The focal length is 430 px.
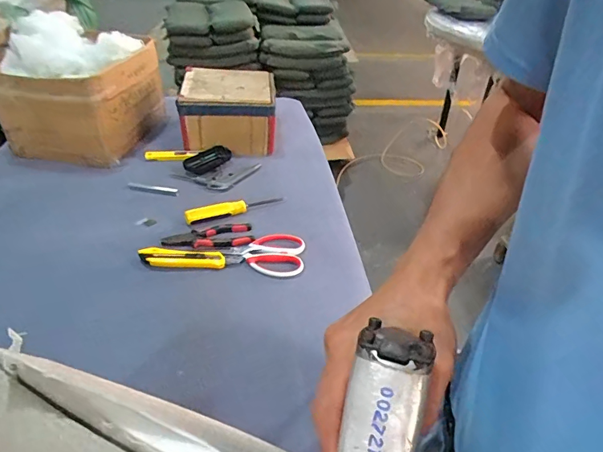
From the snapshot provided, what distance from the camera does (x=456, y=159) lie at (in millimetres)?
377

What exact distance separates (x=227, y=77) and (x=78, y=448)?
922 mm

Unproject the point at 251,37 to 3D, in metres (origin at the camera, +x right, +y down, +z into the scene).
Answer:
(-0.248, -0.941, 2.145)

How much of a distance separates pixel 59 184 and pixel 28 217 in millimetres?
127

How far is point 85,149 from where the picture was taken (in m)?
0.980

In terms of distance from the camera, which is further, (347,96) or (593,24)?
(347,96)

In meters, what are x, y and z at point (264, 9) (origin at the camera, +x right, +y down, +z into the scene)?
(-0.196, -1.136, 2.256)

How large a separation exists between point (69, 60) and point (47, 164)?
23.2 centimetres

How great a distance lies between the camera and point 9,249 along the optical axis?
721 millimetres

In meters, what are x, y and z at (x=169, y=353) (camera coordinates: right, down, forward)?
(-0.174, 0.168, 0.569)

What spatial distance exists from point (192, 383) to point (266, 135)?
0.605 metres

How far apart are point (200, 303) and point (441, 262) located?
0.434m

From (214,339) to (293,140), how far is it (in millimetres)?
603

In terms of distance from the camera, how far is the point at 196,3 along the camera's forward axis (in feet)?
8.489

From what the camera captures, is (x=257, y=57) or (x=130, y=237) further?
(x=257, y=57)

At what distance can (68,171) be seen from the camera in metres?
0.946

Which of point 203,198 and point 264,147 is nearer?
point 203,198

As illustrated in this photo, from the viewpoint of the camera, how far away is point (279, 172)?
99.5cm

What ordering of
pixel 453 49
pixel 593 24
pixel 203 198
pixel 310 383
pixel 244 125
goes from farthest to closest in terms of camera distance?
1. pixel 453 49
2. pixel 244 125
3. pixel 203 198
4. pixel 310 383
5. pixel 593 24

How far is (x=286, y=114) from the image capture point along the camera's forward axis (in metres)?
1.142

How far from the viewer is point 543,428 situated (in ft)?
0.846

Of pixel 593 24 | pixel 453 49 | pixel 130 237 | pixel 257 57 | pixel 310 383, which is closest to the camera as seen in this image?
pixel 593 24

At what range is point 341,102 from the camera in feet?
7.975
